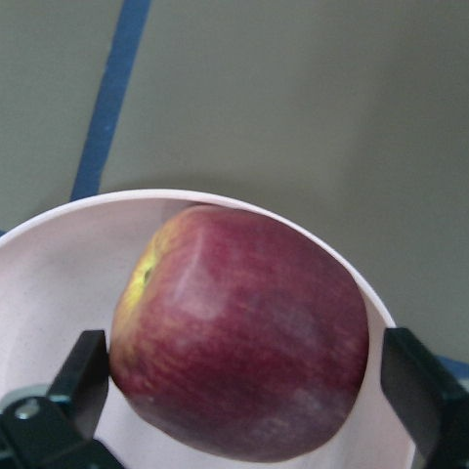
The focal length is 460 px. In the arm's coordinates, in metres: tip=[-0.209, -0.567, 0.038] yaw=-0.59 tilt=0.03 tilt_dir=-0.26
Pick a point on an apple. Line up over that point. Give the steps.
Apple: at (239, 341)
Going straight down, the gripper lands at: (243, 343)
Error right in the picture ≈ -0.003 m
Error up in the picture ≈ 0.016 m
Picture right, in the arm's axes = (cos(yaw), sin(yaw)) = (cos(-0.59), sin(-0.59)) = (0.831, -0.556)
Picture up, in the arm's axes = (-sin(yaw), cos(yaw)) = (0.556, 0.831)
Move = error right × picture right + error up × picture up = -0.003 × (0.831, -0.556) + 0.016 × (0.556, 0.831) = (0.006, 0.015) m
Goal = tip + move = (-0.209, -0.567) + (0.006, 0.015) = (-0.203, -0.552) m
Length of the move = √(0.006² + 0.015²) = 0.016 m
Lined up already (within 0.02 m)? 0.016 < 0.02, so yes
